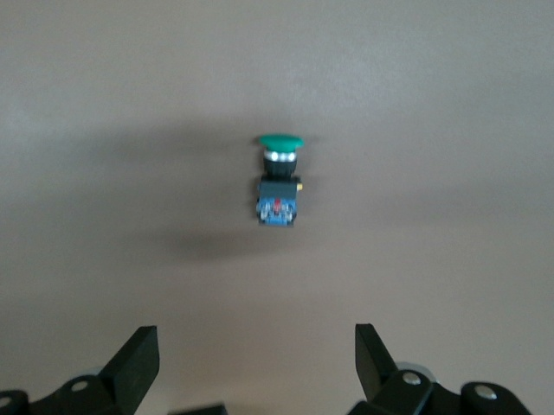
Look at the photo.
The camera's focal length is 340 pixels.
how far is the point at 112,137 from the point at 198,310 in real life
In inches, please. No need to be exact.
about 8 in
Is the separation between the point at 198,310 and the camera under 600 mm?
yes
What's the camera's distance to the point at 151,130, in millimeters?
about 300 mm
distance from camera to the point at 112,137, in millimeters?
about 301 mm
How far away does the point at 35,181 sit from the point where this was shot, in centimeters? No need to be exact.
about 31 cm
